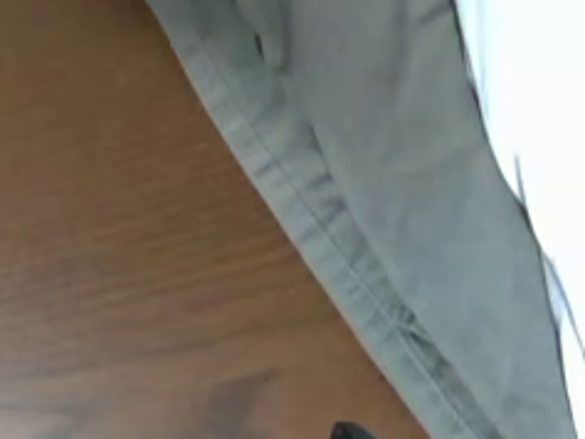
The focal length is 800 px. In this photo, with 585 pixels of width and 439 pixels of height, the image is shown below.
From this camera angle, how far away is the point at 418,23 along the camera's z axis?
335 millimetres

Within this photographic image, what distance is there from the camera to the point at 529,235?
33.8 centimetres

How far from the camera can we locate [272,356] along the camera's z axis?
325 mm

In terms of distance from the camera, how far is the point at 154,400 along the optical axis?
312 mm

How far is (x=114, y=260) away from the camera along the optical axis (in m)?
0.309

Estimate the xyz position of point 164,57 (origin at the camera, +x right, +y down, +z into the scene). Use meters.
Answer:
(-0.051, -0.065, 0.315)

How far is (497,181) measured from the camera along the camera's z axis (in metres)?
0.336

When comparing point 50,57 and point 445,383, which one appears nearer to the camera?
point 50,57

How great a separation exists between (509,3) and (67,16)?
0.173m

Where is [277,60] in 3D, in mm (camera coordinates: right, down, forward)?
(-7, -63, 321)

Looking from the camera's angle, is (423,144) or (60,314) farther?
(423,144)

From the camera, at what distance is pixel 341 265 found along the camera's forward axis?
328 mm

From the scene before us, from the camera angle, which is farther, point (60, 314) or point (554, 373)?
point (554, 373)

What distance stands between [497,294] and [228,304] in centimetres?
10.3

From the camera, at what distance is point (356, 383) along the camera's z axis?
1.096ft

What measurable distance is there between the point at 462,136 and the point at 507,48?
0.039 m

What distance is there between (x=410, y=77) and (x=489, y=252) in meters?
0.074

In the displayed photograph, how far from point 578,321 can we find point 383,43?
0.130 metres

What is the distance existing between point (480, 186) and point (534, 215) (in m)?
0.023

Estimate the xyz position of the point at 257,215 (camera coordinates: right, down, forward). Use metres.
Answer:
(-0.015, -0.002, 0.324)

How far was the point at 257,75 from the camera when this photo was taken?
321mm
